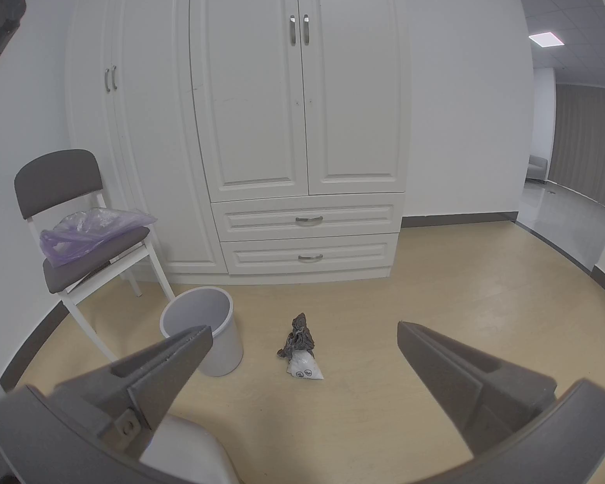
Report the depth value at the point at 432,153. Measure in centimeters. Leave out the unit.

117.7

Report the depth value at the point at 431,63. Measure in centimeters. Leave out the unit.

87.6

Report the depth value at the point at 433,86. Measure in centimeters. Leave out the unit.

95.0

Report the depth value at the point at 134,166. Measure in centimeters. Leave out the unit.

66.9

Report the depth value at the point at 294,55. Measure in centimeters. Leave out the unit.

50.5

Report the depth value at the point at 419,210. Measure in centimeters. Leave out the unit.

139.9

